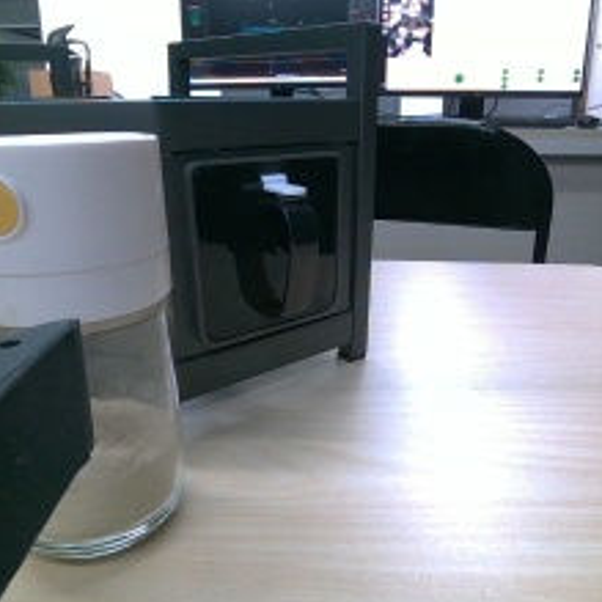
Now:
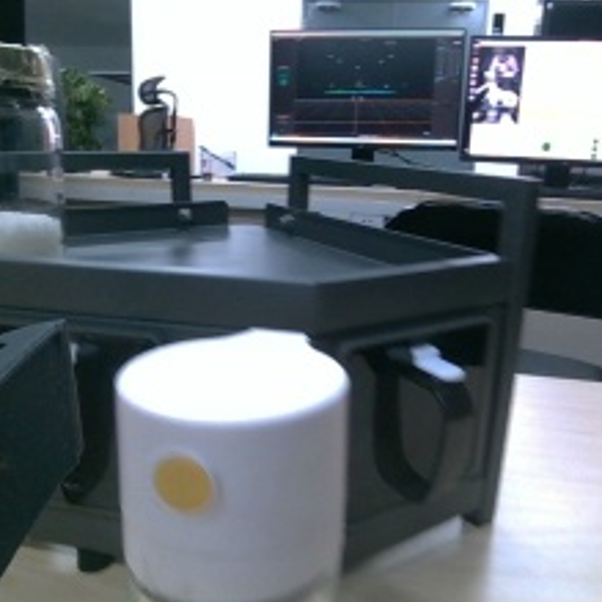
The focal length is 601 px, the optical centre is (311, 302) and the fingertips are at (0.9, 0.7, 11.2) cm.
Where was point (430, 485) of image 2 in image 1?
[284, 297]
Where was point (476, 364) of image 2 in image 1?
[330, 200]
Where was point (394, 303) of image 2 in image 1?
[238, 129]
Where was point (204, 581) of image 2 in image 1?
[25, 301]
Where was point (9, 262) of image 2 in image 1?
out of view
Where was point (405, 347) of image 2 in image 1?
[256, 176]
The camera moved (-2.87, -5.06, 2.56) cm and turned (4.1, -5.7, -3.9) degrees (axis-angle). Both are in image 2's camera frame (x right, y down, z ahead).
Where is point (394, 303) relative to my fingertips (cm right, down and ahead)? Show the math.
In image 1: (238, 129)
Lens distortion: small
Without the rotation = (238, 129) rotated by (-4.1, 5.7, 3.9) degrees = (309, 173)
Disparity in y = 173 - 303 = -130 px
Pixels from centre = 173 - 302 = -129 px
Depth = (focal length * move down - pixels from centre * move ahead) / disparity = (601 * (-5.06) - (-129) * 2.56) / (-130) = (-3041.06 - (-330.24)) / (-130) = -2710.82 / (-130) = 20.9 cm
Right of the camera = (x - centre x) * depth / focal length = (394 - 311) * 20.9 / 601 = 2.9 cm
Down from the camera = (y - centre y) * depth / focal length = (303 - 302) * 20.9 / 601 = 0.0 cm
Offset = (right, down, depth) - fingertips = (2.9, 0.0, 20.9) - (0.9, 0.7, 11.2) = (2.0, -0.7, 9.7) cm
Between the fingers? no
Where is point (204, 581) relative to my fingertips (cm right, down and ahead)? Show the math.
In image 1: (25, 301)
Lens distortion: small
Without the rotation = (25, 301) rotated by (-4.1, 5.7, 3.9) degrees = (94, 327)
Disparity in y = 327 - 581 = -254 px
Pixels from centre = 327 - 302 = 25 px
Depth = (focal length * move down - pixels from centre * move ahead) / disparity = (601 * (-5.06) - 25 * 2.56) / (-254) = (-3041.06 - 64) / (-254) = -3105.06 / (-254) = 12.2 cm
Right of the camera = (x - centre x) * depth / focal length = (204 - 311) * 12.2 / 601 = -2.2 cm
Down from the camera = (y - centre y) * depth / focal length = (581 - 302) * 12.2 / 601 = 5.7 cm
Offset = (right, down, depth) - fingertips = (-2.2, 5.7, 12.2) - (0.9, 0.7, 11.2) = (-3.1, 5.0, 1.0) cm
Between the fingers? no
